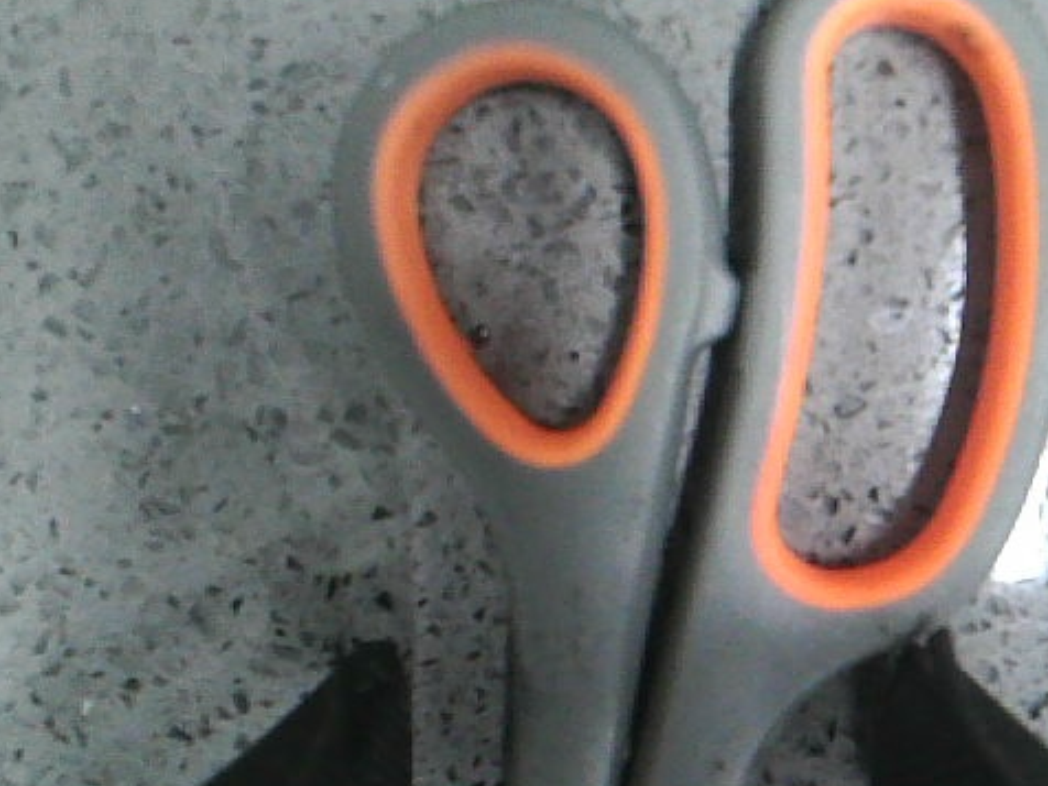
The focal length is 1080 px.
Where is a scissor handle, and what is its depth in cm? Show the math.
Position in the image: (762, 619)
Opposite edges: (709, 415), (1036, 466)
Span in the image = √((1036 - 709)² + (466 - 415)²) = 331 px
True span ≈ 3.5 cm
Distance from the camera = focal length · true span / span in the image = 1080 · 3.5 / 331 = 11.4 cm
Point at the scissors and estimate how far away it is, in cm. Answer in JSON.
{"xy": [659, 659], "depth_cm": 12.1}
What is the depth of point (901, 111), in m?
0.123
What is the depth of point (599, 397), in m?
0.128
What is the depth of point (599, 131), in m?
0.124
